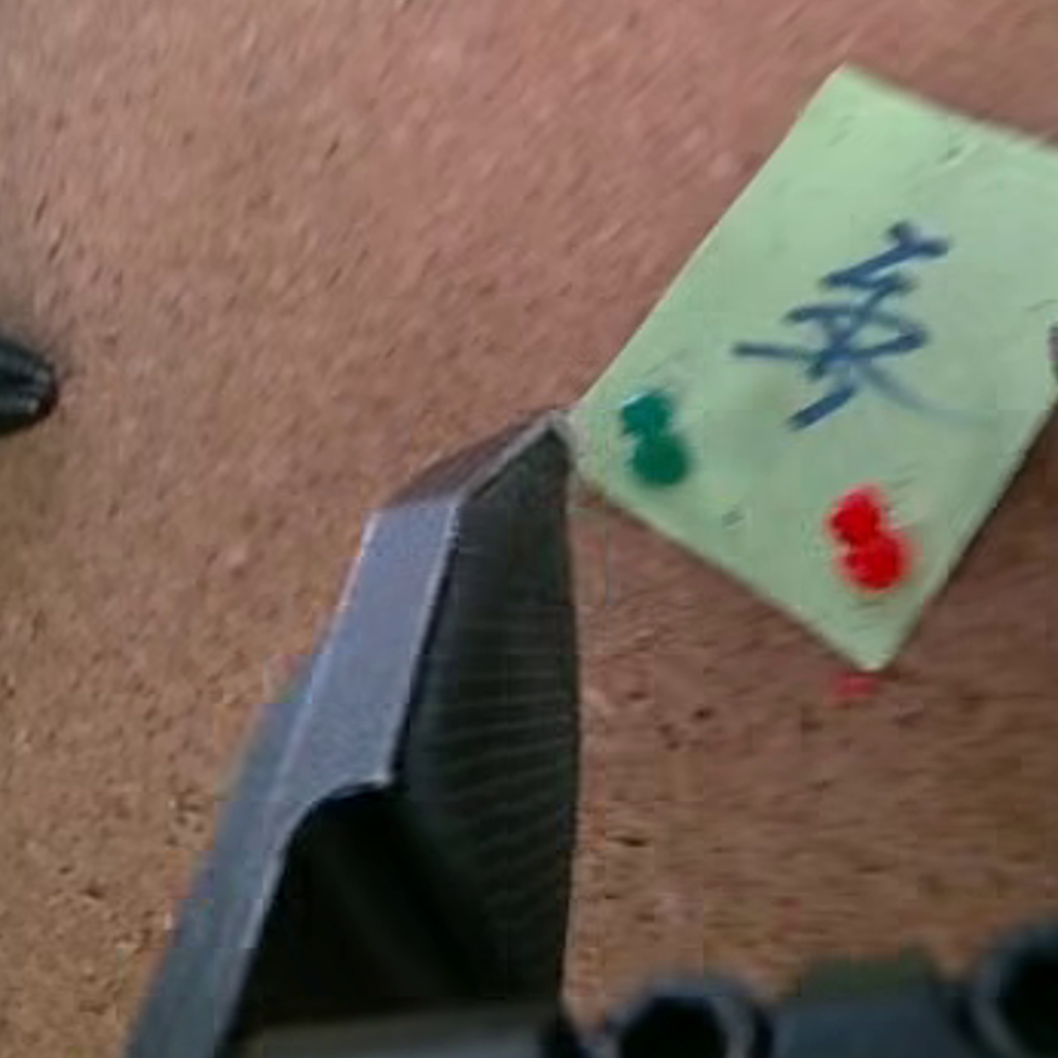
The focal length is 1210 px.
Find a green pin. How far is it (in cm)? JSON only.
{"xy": [655, 441], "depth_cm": 15.5}
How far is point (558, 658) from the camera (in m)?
0.099
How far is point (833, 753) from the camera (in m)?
0.134
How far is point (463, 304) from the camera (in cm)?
17.3
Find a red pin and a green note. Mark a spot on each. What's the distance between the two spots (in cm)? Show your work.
Red pin: at (866, 536), depth ≈ 14.4 cm
Green note: at (882, 356), depth ≈ 15.7 cm
Offset in the image plane ≈ 2.2 cm
Depth offset = 15.7 - 14.4 = 1.3 cm
Straight-line distance = sqrt(offset in the image plane^2 + depth offset^2) = sqrt(2.2^2 + 1.3^2) = 2.6 cm
